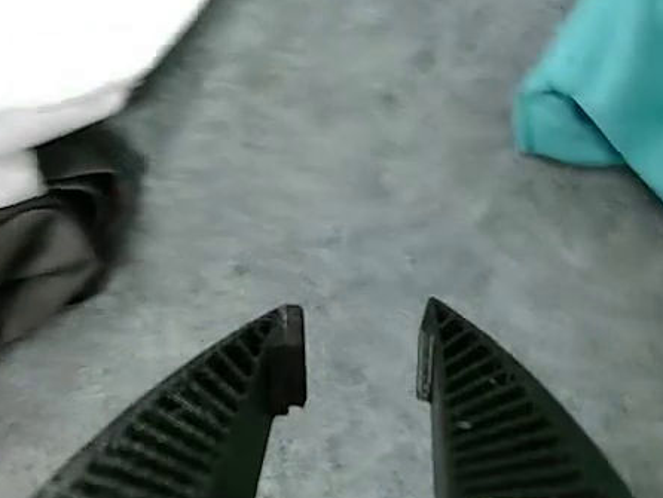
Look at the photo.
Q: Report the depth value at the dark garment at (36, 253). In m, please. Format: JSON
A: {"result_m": 0.242}
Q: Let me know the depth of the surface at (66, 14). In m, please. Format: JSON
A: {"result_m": 0.254}
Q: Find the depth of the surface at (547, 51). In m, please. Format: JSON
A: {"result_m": 0.242}
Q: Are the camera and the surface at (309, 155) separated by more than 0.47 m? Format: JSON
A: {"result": false}
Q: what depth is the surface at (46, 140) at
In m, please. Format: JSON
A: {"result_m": 0.252}
